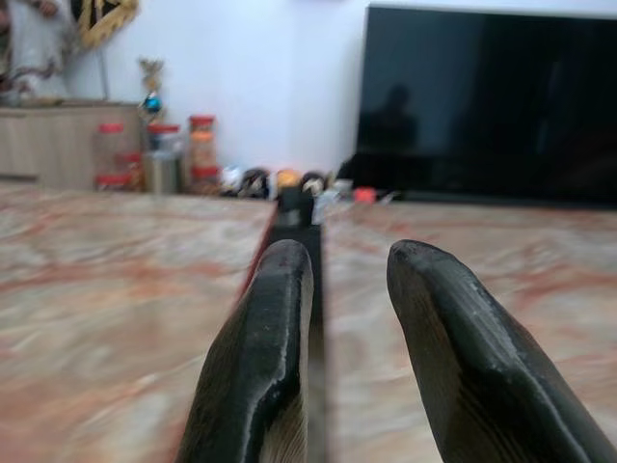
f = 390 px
**How much extra depth does pixel (x=38, y=155) have over pixel (x=581, y=217)? In centimeters, please. Number only.**
13.0

**Depth-wise, pixel (x=605, y=401) or pixel (x=94, y=276): which comes first?**
pixel (x=605, y=401)

**I'd like to know the distance between pixel (x=200, y=262) and pixel (x=147, y=279). In centimeters, please. Number only.**
7.4

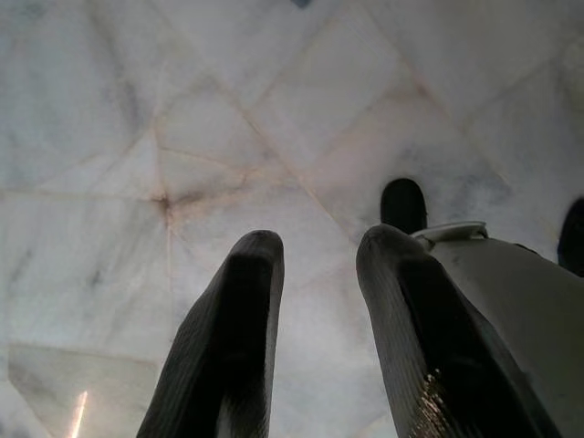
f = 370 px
**How much extra depth does pixel (x=50, y=196) have over pixel (x=315, y=196)? In centimeters, please. Number only.**
11.3

**Depth-wise, pixel (x=35, y=161) or pixel (x=411, y=75): which comes first?**
pixel (x=411, y=75)

**I'd like to know the distance between the tiled floor at (x=136, y=136) and pixel (x=115, y=57). In centimeters, please. Number only.**
15.8

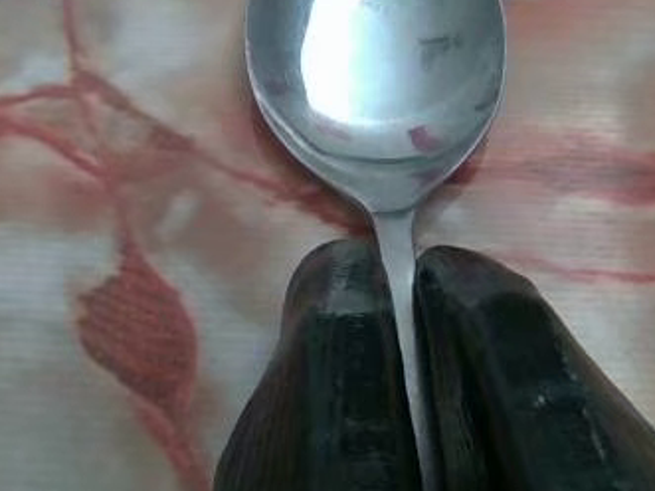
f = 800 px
**I'd like to know the distance between the silver spoon at (x=378, y=18) and pixel (x=349, y=50). In centimeters, please. Number only.**
0.7

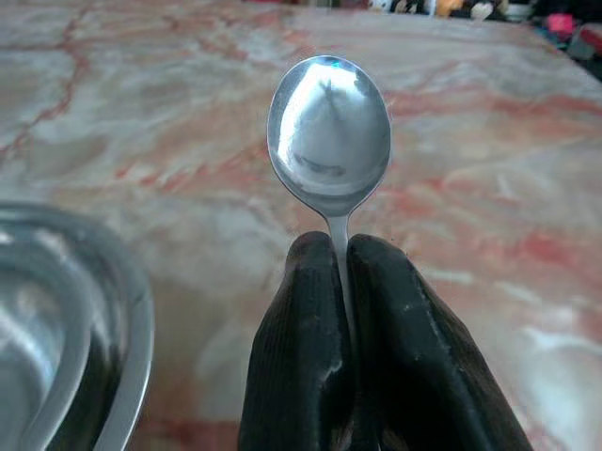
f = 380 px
**I'd like to know the distance between pixel (x=567, y=239) and the shiny steel spoon at (x=329, y=141). In centimeters, please. Number only.**
19.5

